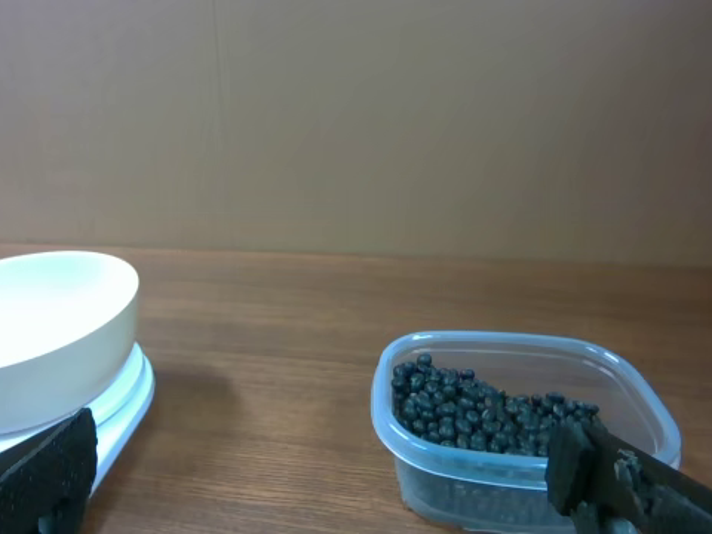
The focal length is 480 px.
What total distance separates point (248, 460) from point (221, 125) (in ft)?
1.34

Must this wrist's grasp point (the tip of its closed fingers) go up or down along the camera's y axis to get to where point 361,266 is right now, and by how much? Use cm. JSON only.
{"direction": "up", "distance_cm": 3.5}

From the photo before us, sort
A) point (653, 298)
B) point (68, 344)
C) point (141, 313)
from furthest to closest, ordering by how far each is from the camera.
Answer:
point (653, 298)
point (141, 313)
point (68, 344)

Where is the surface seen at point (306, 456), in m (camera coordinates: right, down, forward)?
(-0.034, 0.130, 0.328)

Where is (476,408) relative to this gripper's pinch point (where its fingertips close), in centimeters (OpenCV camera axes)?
(7.5, 4.7, 18.6)

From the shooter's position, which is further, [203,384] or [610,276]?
[610,276]

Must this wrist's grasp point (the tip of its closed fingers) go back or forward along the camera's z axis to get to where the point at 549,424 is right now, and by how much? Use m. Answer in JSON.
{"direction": "forward", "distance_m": 0.192}

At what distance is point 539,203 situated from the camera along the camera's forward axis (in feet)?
1.94

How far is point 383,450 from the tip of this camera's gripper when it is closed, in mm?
257

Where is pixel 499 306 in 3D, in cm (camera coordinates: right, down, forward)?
(15.0, 4.2, 51.5)

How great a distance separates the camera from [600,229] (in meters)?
0.60

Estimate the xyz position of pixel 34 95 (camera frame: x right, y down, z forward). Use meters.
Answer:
(-0.407, -0.217, 0.583)

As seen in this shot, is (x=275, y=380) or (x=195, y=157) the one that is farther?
(x=195, y=157)

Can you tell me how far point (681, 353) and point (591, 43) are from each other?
1.051 ft

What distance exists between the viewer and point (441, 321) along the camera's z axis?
1.596 ft

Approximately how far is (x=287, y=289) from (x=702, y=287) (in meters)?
0.47

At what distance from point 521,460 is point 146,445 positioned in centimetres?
25.0

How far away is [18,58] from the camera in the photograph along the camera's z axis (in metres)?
0.56

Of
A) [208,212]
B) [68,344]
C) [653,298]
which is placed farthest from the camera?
[208,212]

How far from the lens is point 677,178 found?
56.3 cm

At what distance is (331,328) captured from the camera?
18.62 inches

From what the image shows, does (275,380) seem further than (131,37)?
No

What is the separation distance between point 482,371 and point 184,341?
10.81 inches

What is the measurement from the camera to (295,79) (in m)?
0.55

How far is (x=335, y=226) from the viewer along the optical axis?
0.63m

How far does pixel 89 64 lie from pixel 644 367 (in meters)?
0.67

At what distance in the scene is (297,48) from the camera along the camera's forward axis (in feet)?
1.75
